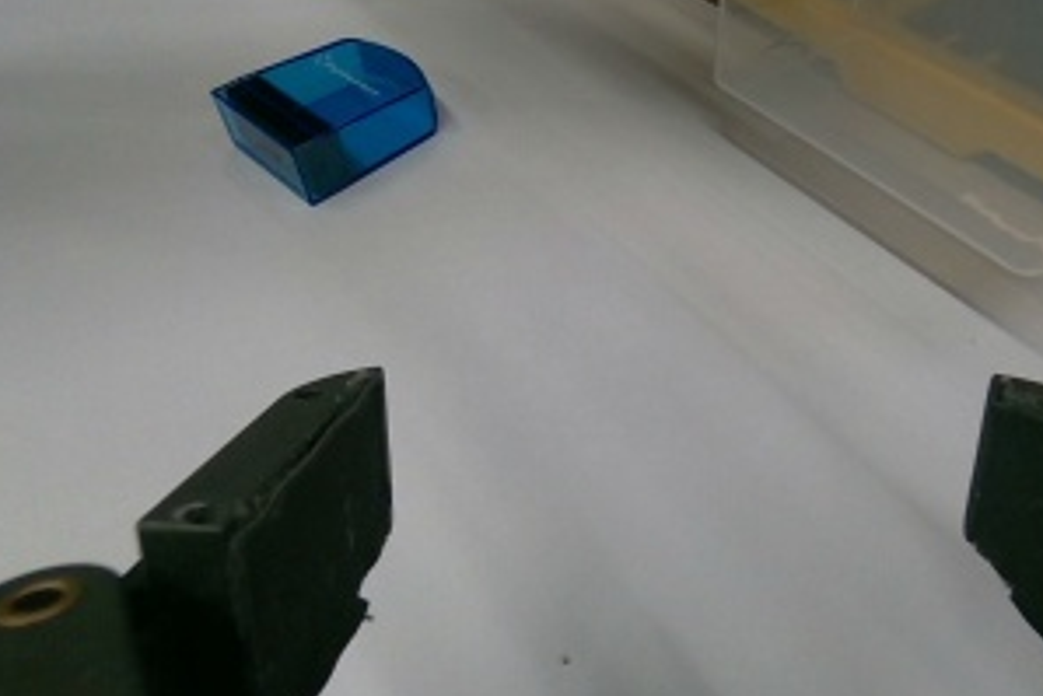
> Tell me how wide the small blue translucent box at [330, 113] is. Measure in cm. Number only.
6.3
